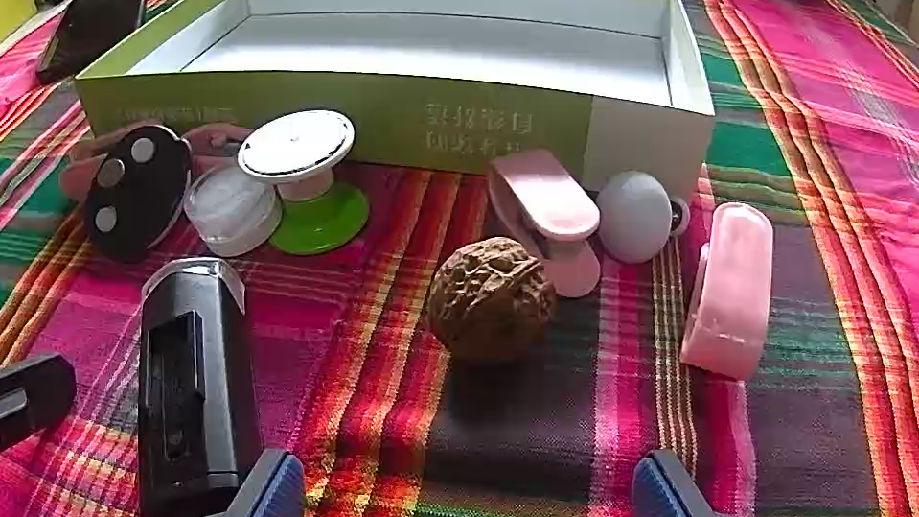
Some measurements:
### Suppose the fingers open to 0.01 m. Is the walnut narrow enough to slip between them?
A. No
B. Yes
A.

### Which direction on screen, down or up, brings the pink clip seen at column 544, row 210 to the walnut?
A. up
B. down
B.

